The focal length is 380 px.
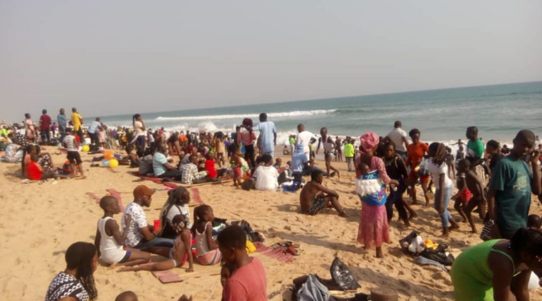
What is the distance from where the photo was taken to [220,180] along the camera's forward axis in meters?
10.6

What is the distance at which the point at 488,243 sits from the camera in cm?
285

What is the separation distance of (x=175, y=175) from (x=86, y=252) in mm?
7523

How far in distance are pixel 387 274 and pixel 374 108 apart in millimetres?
56263

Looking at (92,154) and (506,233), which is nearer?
(506,233)

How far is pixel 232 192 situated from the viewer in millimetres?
9453

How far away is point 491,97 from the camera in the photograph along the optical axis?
182 feet

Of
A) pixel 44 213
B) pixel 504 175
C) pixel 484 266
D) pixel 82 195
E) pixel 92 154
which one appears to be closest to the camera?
pixel 484 266

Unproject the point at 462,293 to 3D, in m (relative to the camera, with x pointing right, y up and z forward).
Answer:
(1.52, -1.13, 3.05)

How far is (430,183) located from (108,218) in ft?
21.1

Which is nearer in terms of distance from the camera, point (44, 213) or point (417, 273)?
point (417, 273)

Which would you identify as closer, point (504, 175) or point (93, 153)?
point (504, 175)

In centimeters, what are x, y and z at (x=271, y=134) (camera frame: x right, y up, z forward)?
(1, 42, 1030)

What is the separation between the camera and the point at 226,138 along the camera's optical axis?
22016 millimetres

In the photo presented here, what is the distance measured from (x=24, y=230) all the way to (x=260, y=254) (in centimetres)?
404

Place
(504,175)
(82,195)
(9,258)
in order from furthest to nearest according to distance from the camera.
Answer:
1. (82,195)
2. (9,258)
3. (504,175)

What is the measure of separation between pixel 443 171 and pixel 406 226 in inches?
50.1

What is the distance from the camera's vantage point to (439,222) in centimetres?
693

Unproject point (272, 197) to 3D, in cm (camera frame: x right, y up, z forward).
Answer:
(4, -110, 905)

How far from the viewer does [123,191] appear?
9.27m

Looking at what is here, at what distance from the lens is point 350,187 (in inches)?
400

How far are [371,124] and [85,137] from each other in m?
26.3

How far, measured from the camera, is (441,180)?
597 cm
